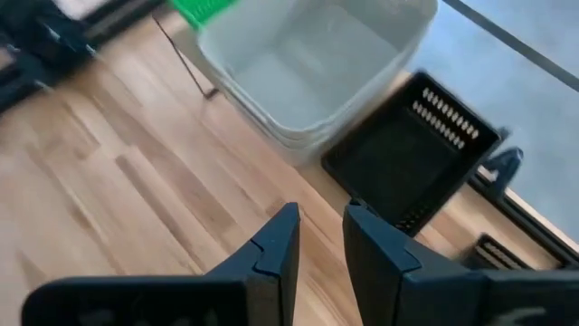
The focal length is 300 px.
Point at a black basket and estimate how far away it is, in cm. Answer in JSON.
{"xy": [403, 162], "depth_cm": 34.0}
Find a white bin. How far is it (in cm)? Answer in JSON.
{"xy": [304, 55], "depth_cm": 34.9}
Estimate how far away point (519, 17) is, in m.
1.592
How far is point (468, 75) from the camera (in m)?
1.477
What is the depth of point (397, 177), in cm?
33.5
